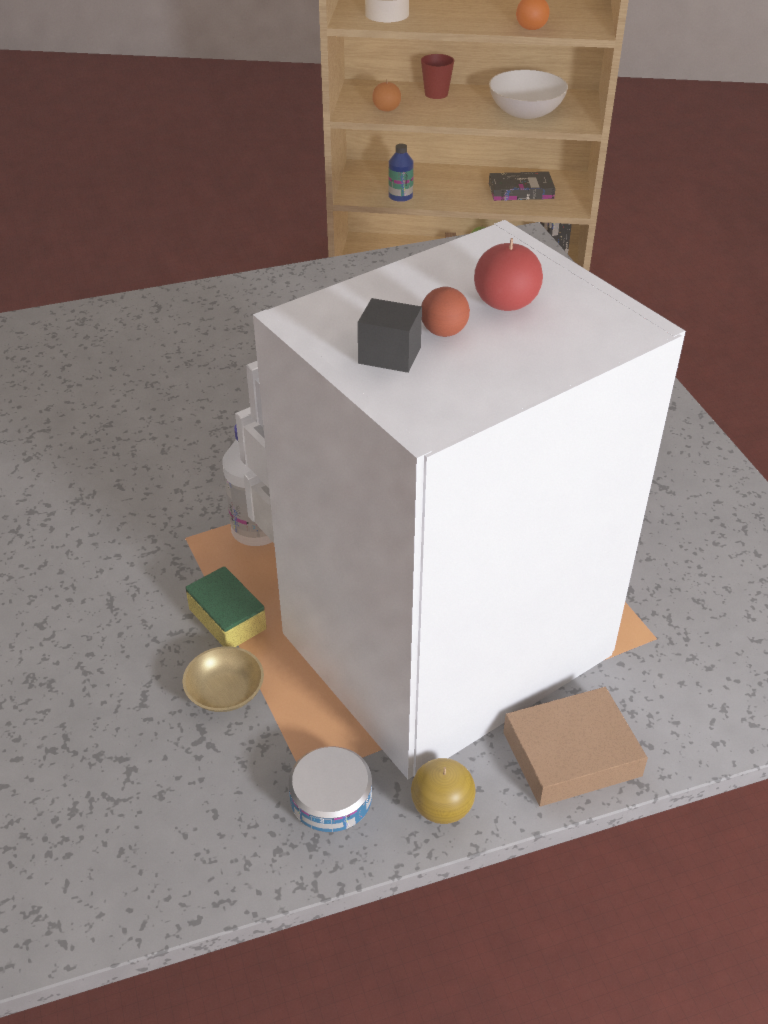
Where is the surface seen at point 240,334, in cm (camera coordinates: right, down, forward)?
(-22.9, -28.3, 176.4)

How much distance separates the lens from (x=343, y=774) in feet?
3.696

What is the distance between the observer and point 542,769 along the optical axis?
1.131 m

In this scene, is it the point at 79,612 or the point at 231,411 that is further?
the point at 231,411

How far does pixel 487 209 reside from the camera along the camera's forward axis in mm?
2855

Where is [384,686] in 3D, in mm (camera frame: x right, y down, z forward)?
(1, 175, 1110)

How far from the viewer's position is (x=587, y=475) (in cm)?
102.1

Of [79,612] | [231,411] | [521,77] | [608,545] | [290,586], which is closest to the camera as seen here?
[608,545]

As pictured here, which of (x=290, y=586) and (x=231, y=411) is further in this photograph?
(x=231, y=411)

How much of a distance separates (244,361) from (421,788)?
2.740ft

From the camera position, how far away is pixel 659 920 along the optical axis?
1.703 metres

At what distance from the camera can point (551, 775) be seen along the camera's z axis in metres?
1.126

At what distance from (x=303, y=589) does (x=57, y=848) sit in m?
0.359

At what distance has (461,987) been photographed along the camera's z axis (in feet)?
5.340

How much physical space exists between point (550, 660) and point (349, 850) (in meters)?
0.294

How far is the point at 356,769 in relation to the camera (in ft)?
3.710

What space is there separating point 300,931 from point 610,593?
2.732ft
